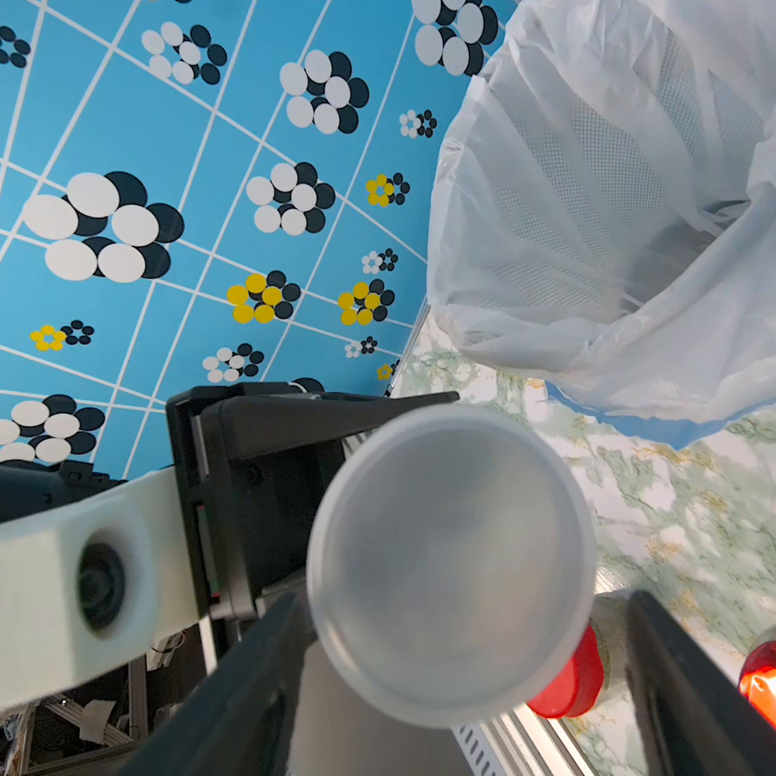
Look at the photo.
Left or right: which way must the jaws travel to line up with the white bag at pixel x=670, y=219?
right
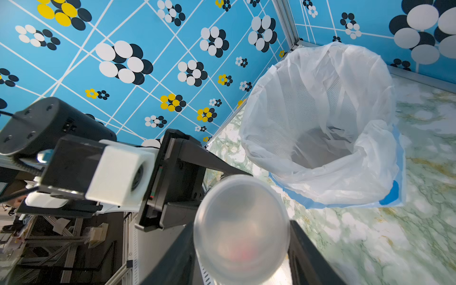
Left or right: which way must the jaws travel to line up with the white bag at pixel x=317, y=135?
right
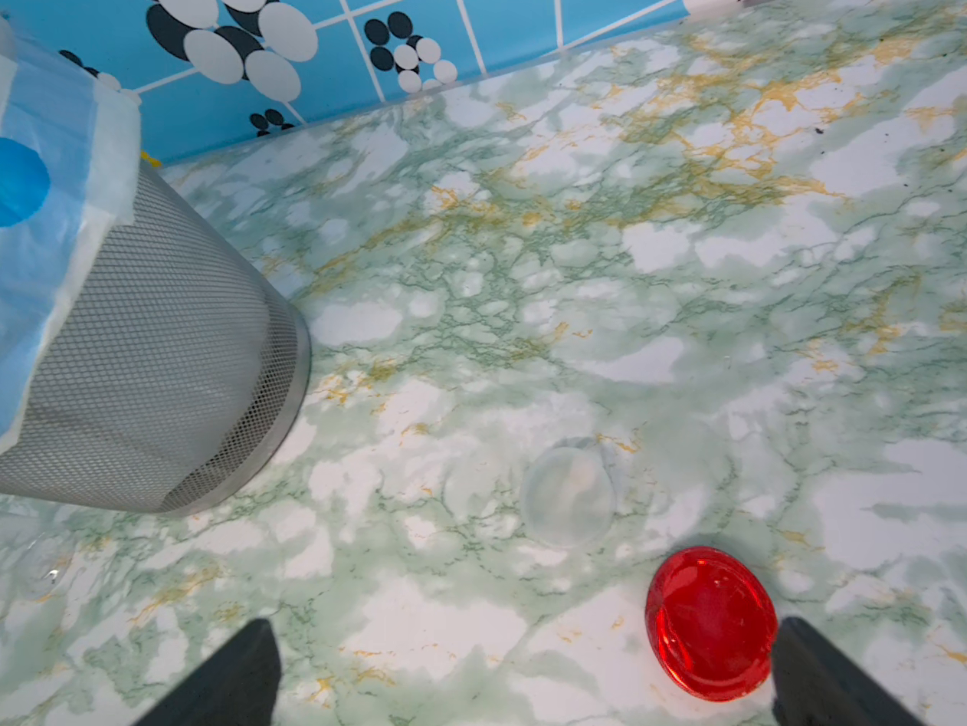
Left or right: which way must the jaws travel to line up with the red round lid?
right
